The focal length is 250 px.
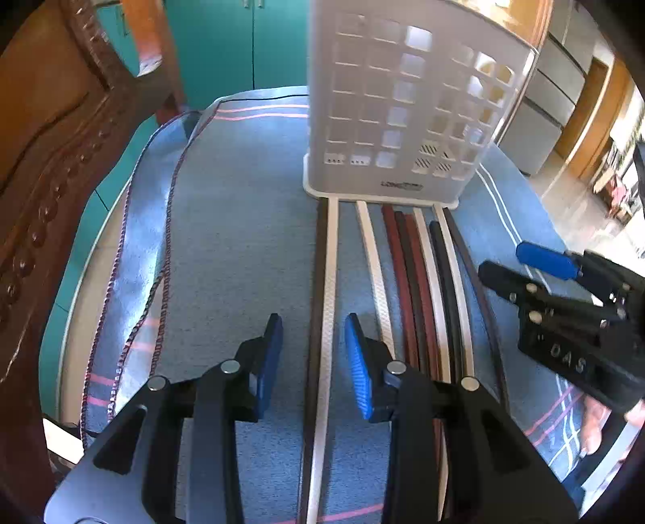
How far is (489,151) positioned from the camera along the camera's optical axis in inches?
8.83

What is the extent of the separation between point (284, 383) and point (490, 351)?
0.12 metres

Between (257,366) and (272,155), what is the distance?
165 millimetres

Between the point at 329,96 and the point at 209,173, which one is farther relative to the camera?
the point at 209,173

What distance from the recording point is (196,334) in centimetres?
10.7

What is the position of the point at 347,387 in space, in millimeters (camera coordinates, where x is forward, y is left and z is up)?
(106, -17, -61)

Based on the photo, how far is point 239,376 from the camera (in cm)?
7.1

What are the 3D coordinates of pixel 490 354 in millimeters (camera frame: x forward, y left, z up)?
(113, -108, -57)

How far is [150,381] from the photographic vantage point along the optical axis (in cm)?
6.0

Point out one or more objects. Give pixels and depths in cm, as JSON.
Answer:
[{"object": "white perforated utensil holder", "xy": [403, 101], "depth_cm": 10.8}, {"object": "blue cloth", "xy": [242, 242], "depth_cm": 14.1}]

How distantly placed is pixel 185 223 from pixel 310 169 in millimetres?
89

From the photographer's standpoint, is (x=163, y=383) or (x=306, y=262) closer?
(x=163, y=383)

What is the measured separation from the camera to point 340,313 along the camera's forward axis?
126 millimetres

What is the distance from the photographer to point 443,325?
12.2 centimetres

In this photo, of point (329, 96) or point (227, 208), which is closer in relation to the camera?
point (329, 96)

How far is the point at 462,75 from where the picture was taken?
3.43 inches

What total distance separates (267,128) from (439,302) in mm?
202

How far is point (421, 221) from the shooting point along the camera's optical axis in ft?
0.53
